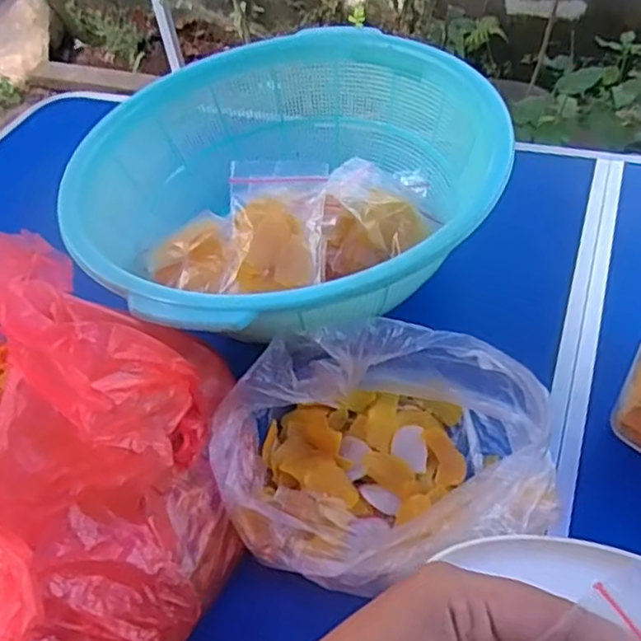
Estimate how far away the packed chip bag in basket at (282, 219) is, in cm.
40.8
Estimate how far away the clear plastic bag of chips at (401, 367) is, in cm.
34.7
